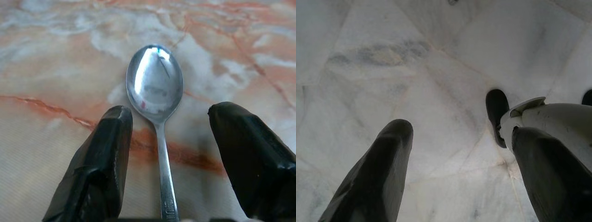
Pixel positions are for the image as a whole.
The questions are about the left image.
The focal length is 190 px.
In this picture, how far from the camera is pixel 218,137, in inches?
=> 3.7 in
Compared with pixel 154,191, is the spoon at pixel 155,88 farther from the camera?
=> yes
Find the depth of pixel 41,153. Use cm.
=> 11.8 cm
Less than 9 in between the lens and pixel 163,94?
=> yes
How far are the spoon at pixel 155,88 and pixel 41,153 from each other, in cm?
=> 8.4 cm
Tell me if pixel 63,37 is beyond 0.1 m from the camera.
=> yes
